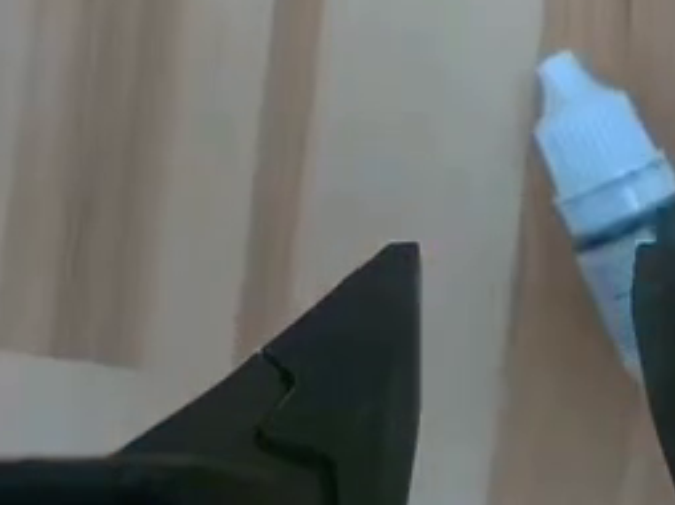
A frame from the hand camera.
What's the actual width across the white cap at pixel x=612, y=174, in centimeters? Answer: 1.4 centimeters, roughly.
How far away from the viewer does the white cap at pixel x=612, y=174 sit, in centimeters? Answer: Roughly 12.0 centimeters.
